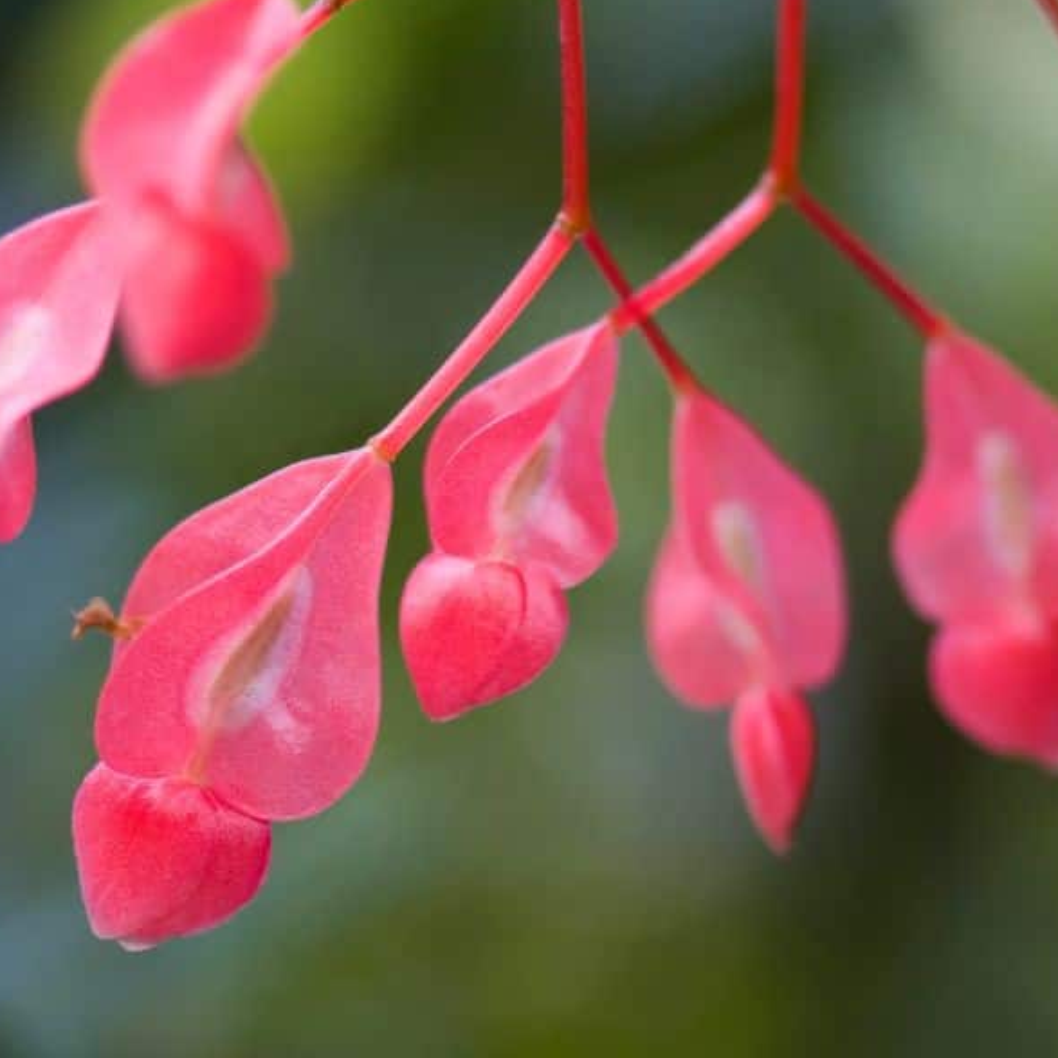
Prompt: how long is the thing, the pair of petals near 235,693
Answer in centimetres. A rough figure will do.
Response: It comes to about 3 cm.

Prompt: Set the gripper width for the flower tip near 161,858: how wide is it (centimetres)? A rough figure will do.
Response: Something like 1 cm.

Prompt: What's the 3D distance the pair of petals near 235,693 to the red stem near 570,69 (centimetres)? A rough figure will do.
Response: Roughly 4 cm in a straight line.

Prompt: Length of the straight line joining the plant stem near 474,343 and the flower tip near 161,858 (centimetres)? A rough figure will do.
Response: Looks like 3 cm.

